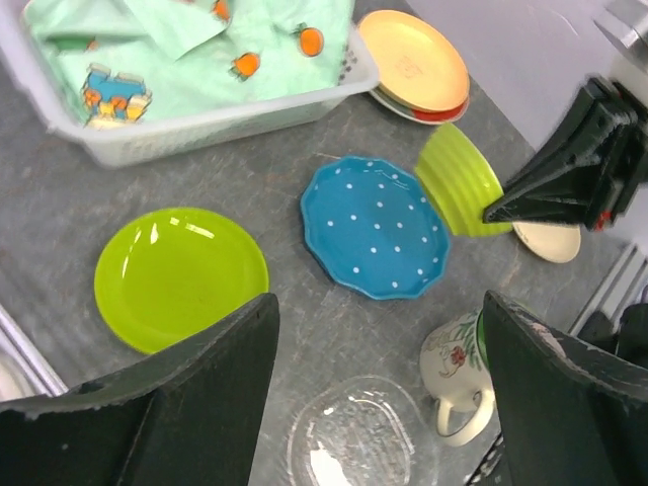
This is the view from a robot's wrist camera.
Where would the lime-green plate at (182, 267) land, top or bottom, once the image is given a quarter-turn counterclockwise? bottom
Compared with the spot now at the image centre, does the lime-green plate at (182, 267) slip out of the picture later or earlier when the camera turns right? earlier
